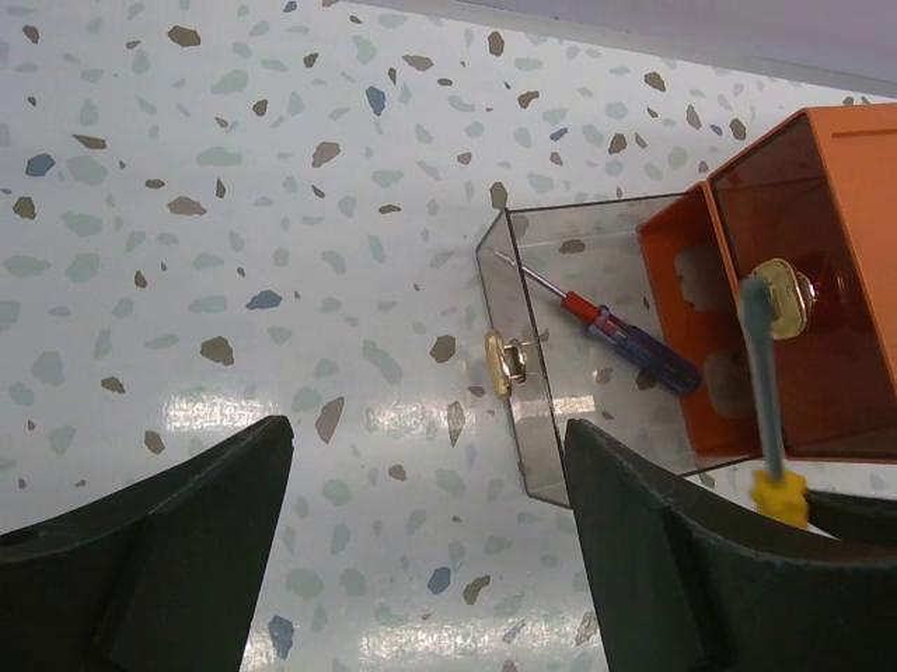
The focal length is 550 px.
fingertip plane to the red-and-blue screwdriver: 14.5 cm
the red-and-blue screwdriver lateral position vs fingertips: 12.5 cm to the right
